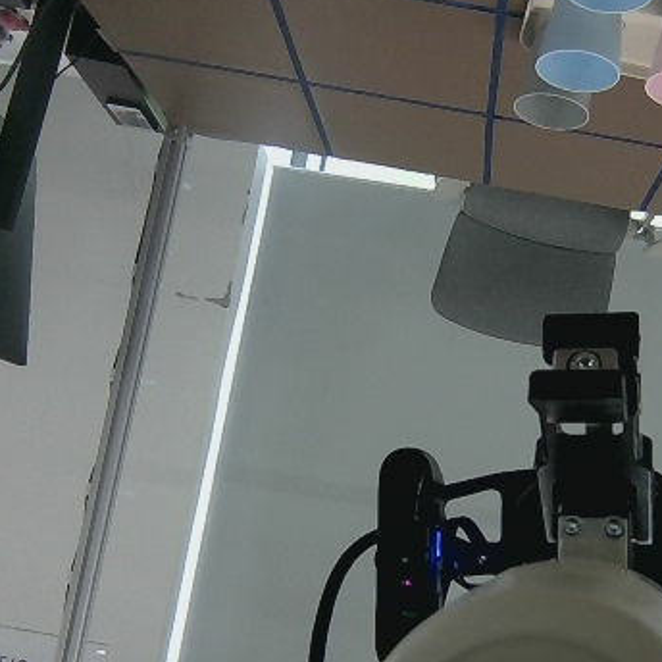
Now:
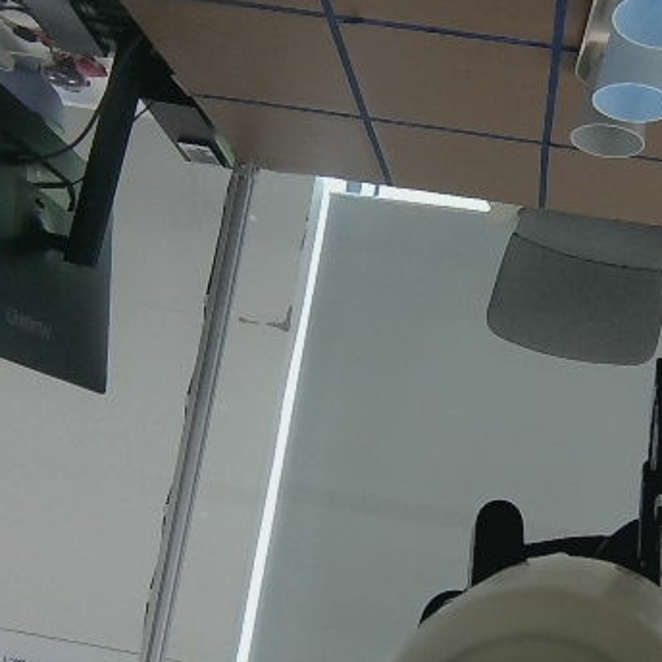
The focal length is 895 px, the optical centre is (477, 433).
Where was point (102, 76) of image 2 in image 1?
[25, 29]
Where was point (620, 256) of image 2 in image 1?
[567, 239]
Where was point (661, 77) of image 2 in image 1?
[606, 45]
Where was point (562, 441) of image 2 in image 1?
[507, 425]
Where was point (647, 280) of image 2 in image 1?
[594, 263]
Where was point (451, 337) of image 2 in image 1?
[395, 317]
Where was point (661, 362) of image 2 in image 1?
moved
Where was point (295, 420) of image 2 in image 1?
[233, 399]
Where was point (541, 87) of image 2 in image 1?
[485, 55]
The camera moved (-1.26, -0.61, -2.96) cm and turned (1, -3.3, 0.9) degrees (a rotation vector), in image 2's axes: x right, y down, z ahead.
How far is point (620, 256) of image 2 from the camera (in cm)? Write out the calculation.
Same point in image 1: (567, 239)
Lens distortion: small
Corrected for the turn = (567, 239) rotated by (-1, 3.3, -0.9) degrees = (616, 252)
Parallax in x = 616 - 620 = -4 px, too small to triangulate
Depth by eye: about 210.8 cm
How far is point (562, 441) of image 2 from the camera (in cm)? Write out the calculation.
Same point in image 1: (507, 425)
Lens distortion: small
Corrected for the turn = (507, 425) rotated by (-1, 3.3, -0.9) degrees = (559, 440)
Parallax in x = 559 - 562 = -3 px, too small to triangulate
Depth by eye: about 251.4 cm
